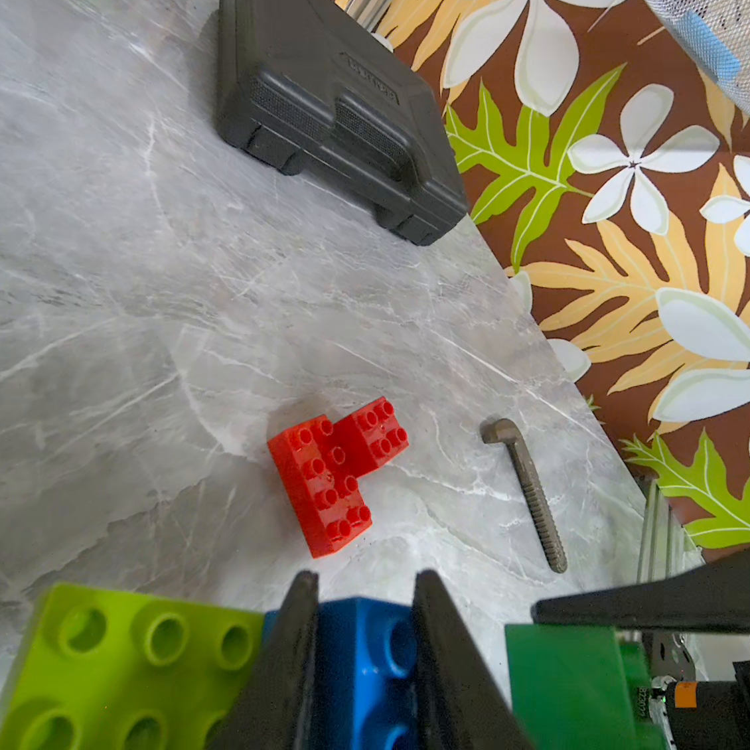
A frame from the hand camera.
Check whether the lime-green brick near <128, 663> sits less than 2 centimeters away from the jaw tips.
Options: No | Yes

No

